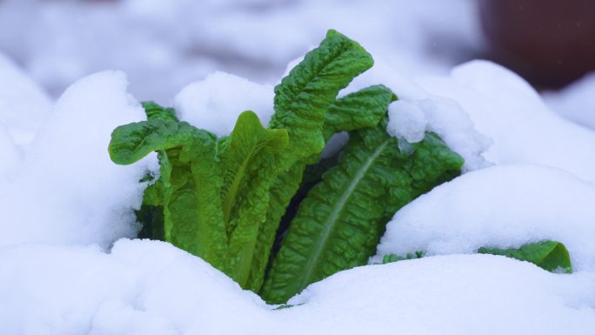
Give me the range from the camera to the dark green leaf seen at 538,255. 58.4 centimetres
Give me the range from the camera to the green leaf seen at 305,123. 62.7 centimetres
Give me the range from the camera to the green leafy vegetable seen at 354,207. 66.9 centimetres
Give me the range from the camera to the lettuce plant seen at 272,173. 61.7 centimetres
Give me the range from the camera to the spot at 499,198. 61.7 centimetres
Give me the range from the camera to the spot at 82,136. 62.0 centimetres
